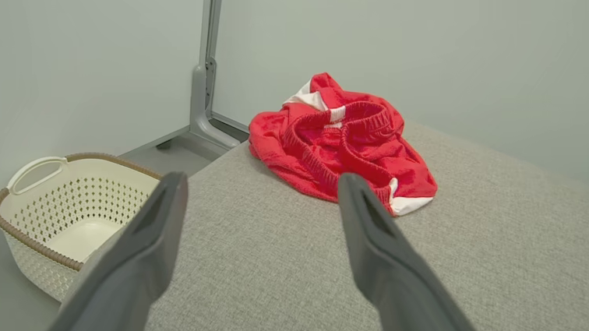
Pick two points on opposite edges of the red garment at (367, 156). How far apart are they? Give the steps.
True size ≈ 19.0 cm
Opposite edges: (268, 112), (437, 188)
Apparent size = √((437 − 268)² + (188 − 112)²) = 185 px
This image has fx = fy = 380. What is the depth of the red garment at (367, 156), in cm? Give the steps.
Depth = focal length × true size / apparent size = 380 × 19.0 / 185 = 39.0 cm
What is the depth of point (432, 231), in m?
0.33
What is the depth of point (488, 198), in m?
0.38
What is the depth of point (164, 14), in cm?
81.3
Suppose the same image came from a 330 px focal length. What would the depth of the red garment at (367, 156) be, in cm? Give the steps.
Depth = focal length × true size / apparent size = 330 × 19.0 / 185 = 33.9 cm
